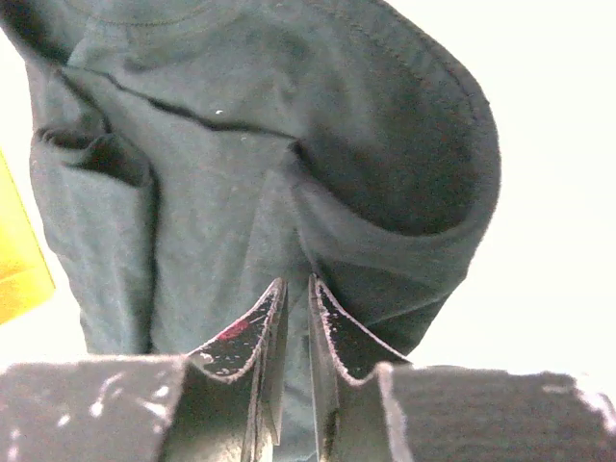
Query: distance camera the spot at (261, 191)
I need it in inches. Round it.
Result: Approx. 6 inches
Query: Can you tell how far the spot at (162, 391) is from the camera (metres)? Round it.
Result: Approx. 0.03 metres
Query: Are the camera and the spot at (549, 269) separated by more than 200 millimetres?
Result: No
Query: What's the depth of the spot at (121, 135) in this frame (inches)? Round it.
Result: Approx. 8 inches
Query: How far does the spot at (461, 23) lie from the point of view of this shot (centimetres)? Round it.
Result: Approx. 9 centimetres
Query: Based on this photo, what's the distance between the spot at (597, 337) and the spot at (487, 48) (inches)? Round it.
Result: Approx. 3 inches
